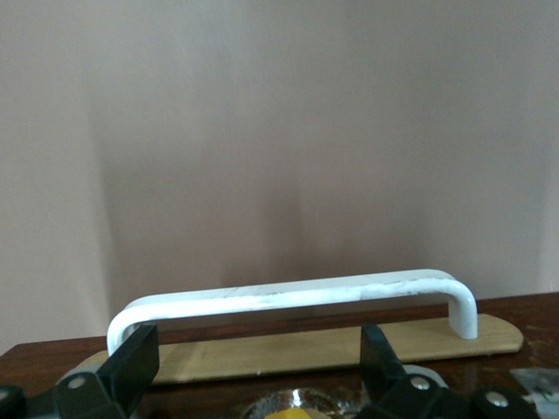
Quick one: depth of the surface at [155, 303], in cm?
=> 17.0
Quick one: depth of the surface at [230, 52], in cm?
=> 27.1
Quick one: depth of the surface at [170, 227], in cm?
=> 30.3
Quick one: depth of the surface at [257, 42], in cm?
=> 26.9
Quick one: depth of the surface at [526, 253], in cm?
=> 31.1
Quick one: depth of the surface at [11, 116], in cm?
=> 28.1
